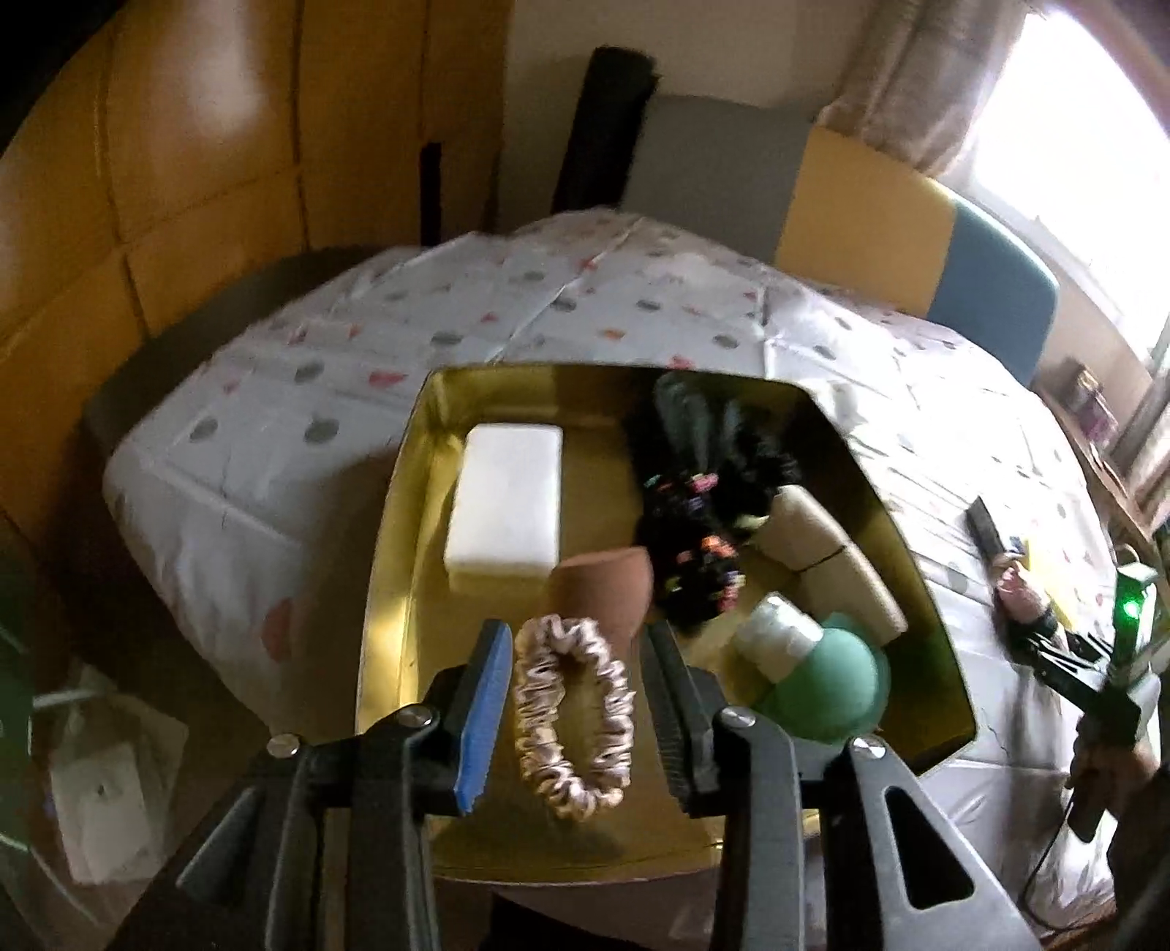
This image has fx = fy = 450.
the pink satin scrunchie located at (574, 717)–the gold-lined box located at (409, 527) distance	5.1 in
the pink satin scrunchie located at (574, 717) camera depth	7.1 in
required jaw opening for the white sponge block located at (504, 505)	2.3 in
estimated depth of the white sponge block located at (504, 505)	9.5 in
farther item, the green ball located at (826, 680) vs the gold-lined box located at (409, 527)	the gold-lined box
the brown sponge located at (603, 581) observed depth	7.6 in
